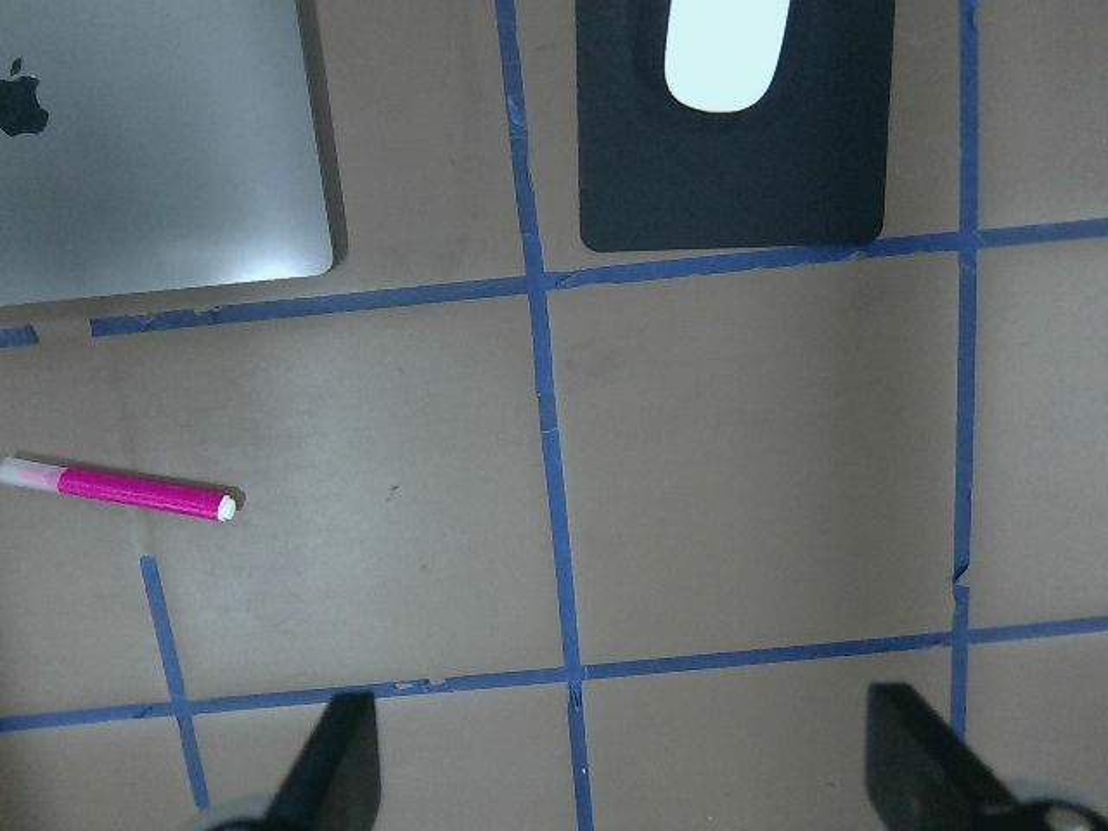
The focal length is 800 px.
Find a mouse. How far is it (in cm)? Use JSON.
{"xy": [727, 52], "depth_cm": 41.4}
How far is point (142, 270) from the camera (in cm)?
43.6
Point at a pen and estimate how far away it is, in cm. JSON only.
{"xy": [122, 490], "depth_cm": 46.0}
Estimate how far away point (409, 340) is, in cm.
45.1
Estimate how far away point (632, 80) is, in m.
0.420
